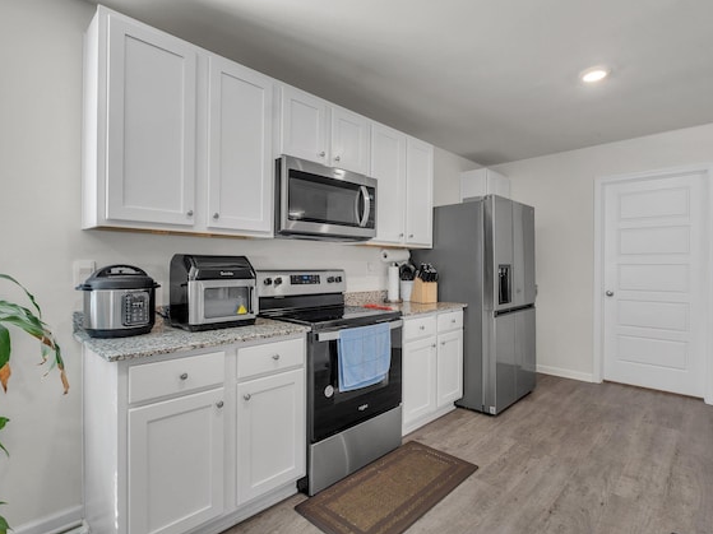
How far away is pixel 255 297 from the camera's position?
2.06m

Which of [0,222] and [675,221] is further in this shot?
[675,221]

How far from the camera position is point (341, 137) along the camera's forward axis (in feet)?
8.62

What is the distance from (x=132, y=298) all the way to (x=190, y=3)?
1433 mm

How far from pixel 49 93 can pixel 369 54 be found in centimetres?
164

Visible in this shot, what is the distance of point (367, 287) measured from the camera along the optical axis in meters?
3.35

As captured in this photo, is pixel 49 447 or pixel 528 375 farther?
pixel 528 375

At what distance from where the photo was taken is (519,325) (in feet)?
11.3

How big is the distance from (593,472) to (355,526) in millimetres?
1494

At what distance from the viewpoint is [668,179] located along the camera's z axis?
138 inches

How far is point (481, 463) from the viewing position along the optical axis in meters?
2.38

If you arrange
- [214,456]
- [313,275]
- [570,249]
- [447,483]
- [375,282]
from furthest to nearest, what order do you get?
1. [570,249]
2. [375,282]
3. [313,275]
4. [447,483]
5. [214,456]

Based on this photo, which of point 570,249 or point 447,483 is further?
point 570,249

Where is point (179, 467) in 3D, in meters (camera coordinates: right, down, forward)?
(-0.73, 0.83, 1.64)

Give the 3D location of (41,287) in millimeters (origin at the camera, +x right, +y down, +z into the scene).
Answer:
(-1440, 94, 1852)

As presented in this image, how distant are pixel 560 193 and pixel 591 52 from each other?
7.03 ft

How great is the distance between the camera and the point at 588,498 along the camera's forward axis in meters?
2.00

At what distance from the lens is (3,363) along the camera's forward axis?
2.95 feet

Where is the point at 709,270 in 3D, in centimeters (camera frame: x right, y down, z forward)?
(313, 3, 326)

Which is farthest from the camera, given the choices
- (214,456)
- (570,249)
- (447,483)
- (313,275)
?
(570,249)

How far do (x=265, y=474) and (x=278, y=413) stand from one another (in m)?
0.29

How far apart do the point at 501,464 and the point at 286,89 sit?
104 inches

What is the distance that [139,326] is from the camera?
68.9 inches
